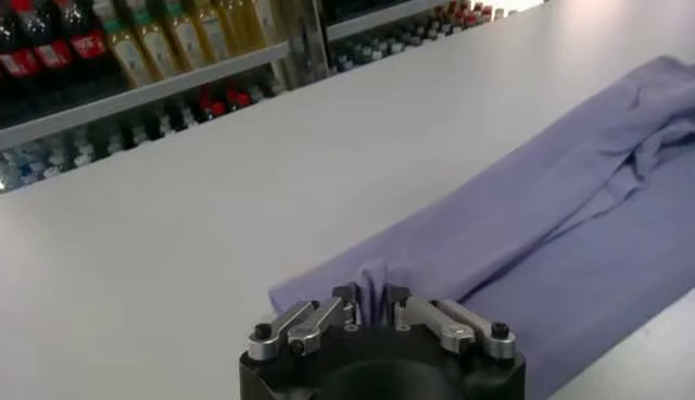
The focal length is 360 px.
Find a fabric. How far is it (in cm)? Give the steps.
Location: (554, 245)
Endpoints: (477, 176), (590, 363)
Span in pixels = √((590 − 477)² + (363 − 176)²) = 218 px
Actual span ≈ 17.0 cm
Depth = focal length × actual span ÷ span in pixels = 360 × 17.0 ÷ 218 = 28.1 cm
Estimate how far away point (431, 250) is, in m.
0.288
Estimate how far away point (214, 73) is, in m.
0.981
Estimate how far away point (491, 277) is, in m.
0.268
